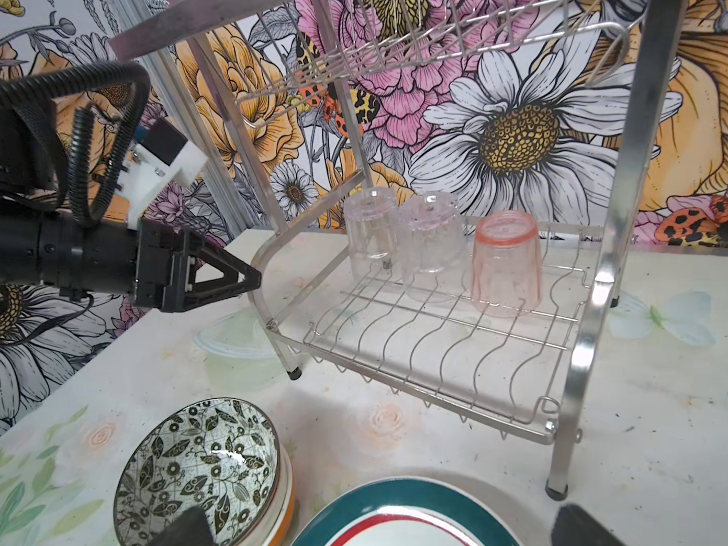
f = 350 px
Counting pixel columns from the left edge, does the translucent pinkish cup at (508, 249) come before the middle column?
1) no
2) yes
1

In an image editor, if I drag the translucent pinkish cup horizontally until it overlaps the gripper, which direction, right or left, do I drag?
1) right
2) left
2

